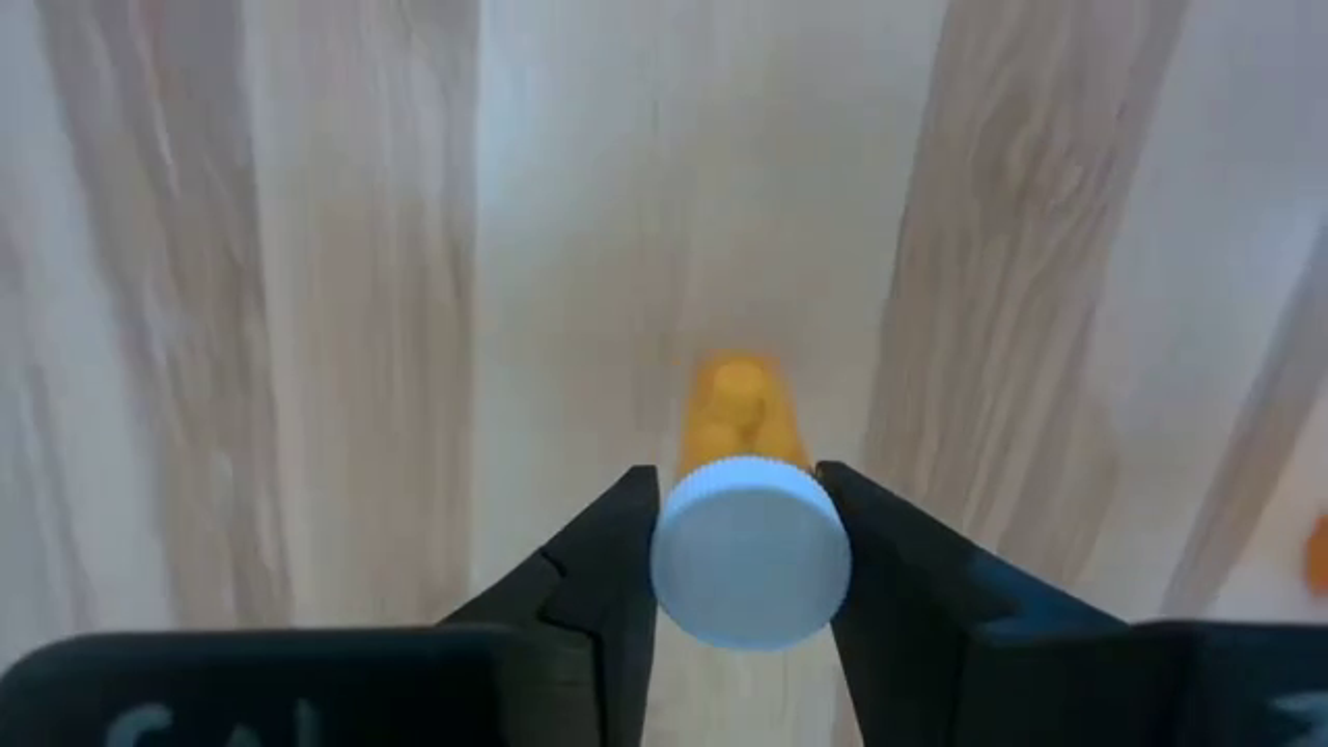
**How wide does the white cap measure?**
About 2.5 cm.

